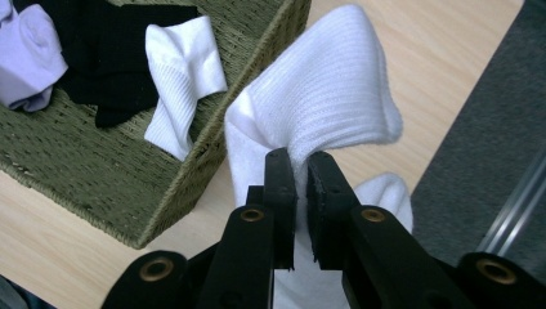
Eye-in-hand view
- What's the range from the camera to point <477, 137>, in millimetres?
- Looks like 1002 millimetres.
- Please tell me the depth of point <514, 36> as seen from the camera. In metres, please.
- Maybe 0.997 metres.
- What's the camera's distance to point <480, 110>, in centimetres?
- Close to 100.0 centimetres.
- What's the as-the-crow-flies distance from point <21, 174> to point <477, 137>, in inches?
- 48.1 inches or so.
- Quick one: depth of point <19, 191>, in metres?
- 0.332 metres.
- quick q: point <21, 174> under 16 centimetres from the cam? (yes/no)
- no
